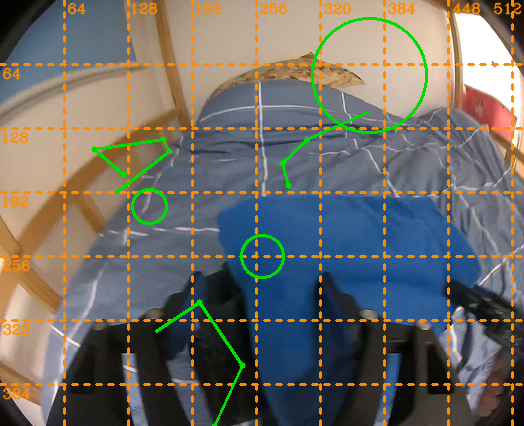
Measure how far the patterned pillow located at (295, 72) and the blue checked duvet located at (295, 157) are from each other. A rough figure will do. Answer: about 15 in
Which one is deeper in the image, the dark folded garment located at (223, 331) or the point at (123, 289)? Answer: the point at (123, 289)
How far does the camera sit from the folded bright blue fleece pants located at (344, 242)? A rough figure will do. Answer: about 5 in
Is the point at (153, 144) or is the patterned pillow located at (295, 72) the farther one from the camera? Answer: the point at (153, 144)
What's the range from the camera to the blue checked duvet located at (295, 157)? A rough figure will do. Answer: about 22 in
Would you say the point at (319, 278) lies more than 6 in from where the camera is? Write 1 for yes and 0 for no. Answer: 0
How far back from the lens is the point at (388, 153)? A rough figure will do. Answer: about 21 in
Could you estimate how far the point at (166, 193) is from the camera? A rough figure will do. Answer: about 19 in
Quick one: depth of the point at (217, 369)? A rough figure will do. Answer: about 4 in
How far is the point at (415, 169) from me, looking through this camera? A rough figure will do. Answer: about 17 in
